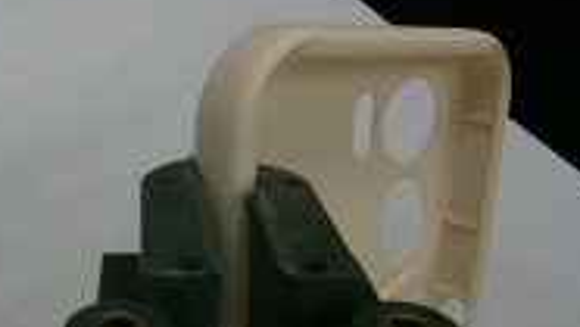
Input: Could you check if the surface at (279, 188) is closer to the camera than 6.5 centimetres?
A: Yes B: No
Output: B
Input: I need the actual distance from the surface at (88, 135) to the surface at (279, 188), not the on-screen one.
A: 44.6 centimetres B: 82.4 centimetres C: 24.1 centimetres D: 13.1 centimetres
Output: C
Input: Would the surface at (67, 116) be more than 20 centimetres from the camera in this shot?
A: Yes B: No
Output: A
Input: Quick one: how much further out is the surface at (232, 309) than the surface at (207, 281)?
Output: 2.3 centimetres
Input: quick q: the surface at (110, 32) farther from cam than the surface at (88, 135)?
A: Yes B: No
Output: A
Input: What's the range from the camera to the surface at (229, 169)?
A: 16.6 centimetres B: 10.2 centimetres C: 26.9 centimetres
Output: B
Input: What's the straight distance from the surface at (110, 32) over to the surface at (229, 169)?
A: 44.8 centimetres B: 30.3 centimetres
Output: B
